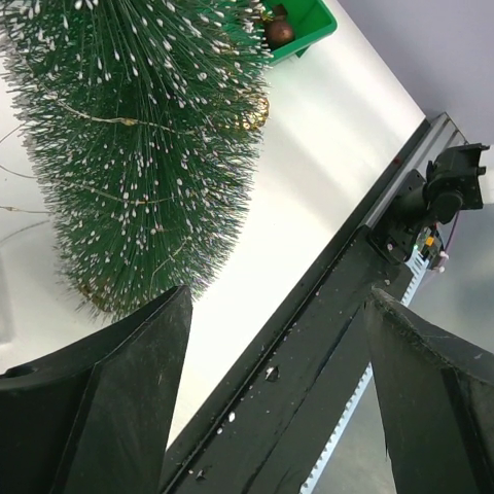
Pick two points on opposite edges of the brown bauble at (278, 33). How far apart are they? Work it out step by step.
Physical size ≈ 3.7 cm
Endpoints: (273, 21), (284, 44)
Size in pixels = √((284 − 273)² + (44 − 21)²) = 25 px
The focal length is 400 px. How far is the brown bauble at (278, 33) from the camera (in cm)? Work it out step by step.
Depth = focal length × physical size / size in pixels = 400 × 3.7 / 25 = 59.2 cm
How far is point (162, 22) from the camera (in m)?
0.136
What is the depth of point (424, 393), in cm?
8.8
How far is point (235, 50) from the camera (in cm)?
15.4
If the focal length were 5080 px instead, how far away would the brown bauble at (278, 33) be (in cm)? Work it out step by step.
Depth = focal length × physical size / size in pixels = 5080 × 3.7 / 25 = 751.8 cm
